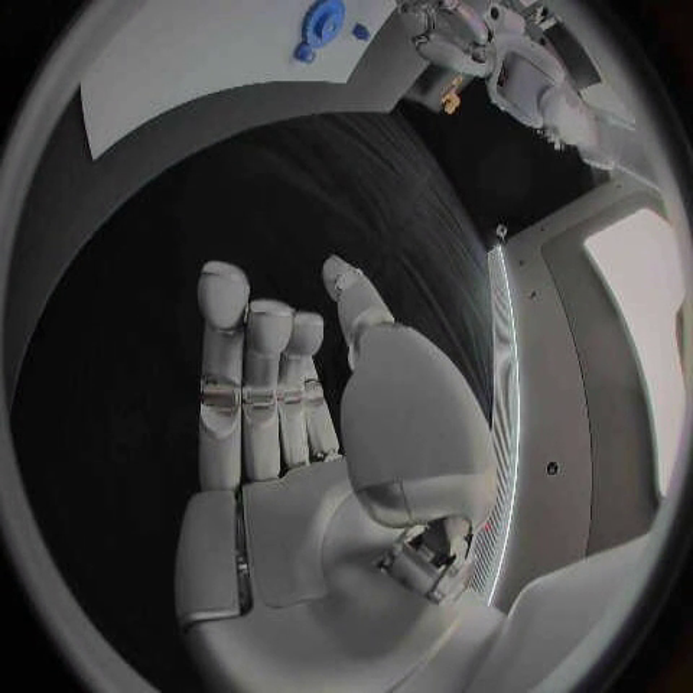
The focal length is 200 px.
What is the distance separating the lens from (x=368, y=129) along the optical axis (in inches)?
42.55

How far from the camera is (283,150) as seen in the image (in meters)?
0.634

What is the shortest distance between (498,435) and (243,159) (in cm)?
195.8

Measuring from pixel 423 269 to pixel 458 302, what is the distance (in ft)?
1.369

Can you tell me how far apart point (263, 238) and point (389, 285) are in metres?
0.530

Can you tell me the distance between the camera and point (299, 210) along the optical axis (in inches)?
24.93

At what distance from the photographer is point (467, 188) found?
1928mm

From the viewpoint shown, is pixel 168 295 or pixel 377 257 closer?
pixel 168 295

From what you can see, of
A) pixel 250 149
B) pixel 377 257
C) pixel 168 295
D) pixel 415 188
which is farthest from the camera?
pixel 415 188

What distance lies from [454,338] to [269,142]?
4.154 ft

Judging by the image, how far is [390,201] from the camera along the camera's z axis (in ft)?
3.221

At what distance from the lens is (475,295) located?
1501 mm

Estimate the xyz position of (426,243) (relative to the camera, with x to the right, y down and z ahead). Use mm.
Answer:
(549, -526, 1117)

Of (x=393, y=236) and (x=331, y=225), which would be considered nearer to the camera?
(x=331, y=225)

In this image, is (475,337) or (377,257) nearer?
(377,257)

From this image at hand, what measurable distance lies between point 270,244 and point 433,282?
36.41 inches

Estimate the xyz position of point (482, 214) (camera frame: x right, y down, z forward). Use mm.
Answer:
(1968, -1459, 2046)

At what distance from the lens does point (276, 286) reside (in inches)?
21.28

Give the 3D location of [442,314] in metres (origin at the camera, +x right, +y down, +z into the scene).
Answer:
(0.593, -0.147, 1.044)

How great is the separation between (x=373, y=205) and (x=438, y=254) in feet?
1.922

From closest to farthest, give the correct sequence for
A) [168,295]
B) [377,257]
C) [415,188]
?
[168,295]
[377,257]
[415,188]

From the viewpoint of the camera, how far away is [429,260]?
1085mm

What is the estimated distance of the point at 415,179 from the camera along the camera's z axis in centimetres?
128.4
